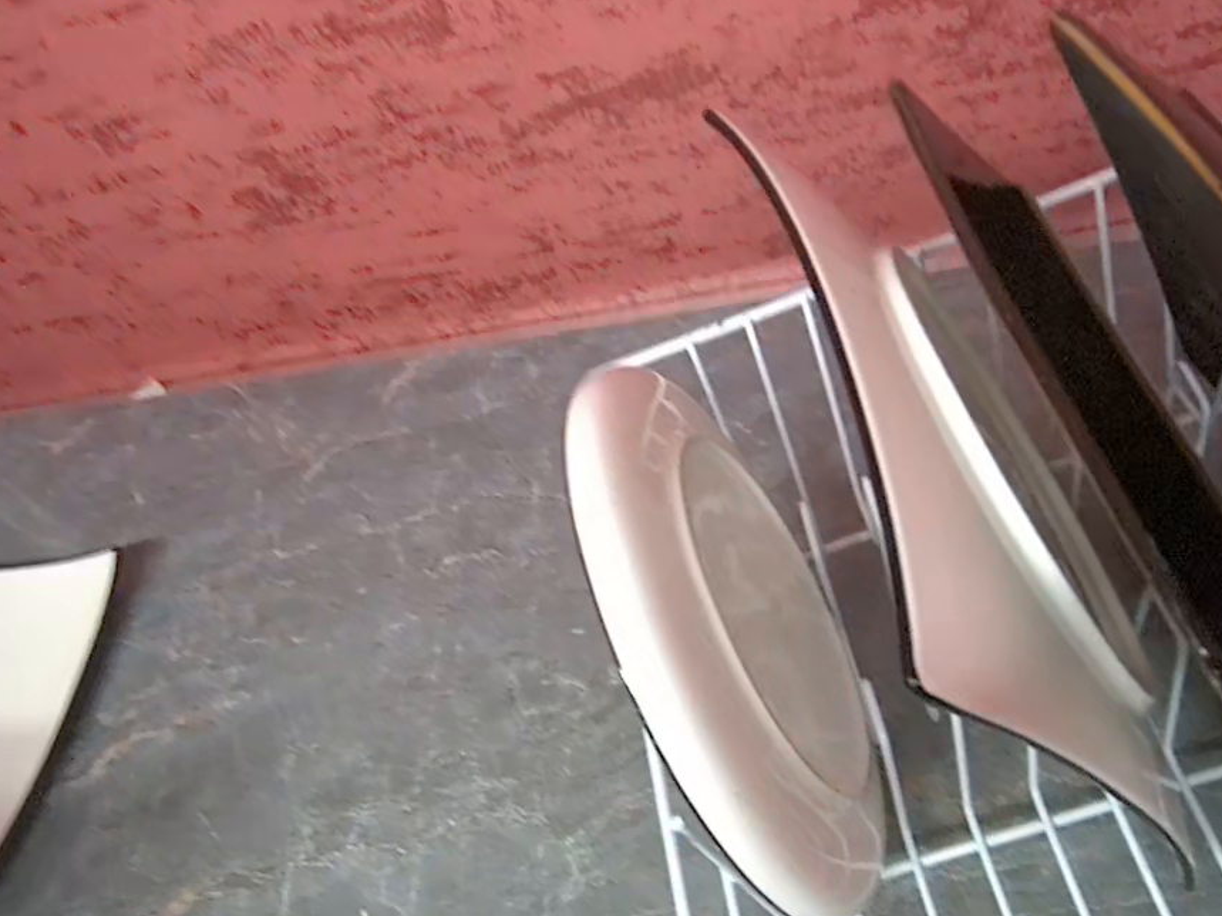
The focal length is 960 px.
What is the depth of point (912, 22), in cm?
47.3
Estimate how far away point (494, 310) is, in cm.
64.8
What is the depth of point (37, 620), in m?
0.592
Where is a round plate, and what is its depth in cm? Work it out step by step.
Pixel: (720, 625)
Endpoints: (594, 373), (857, 911)
Size in the image = √((857 − 594)² + (911 − 373)²) = 599 px
Physical size ≈ 18.2 cm
Distance from the camera = focal length × physical size ÷ size in the image = 960 × 18.2 ÷ 599 = 29.2 cm
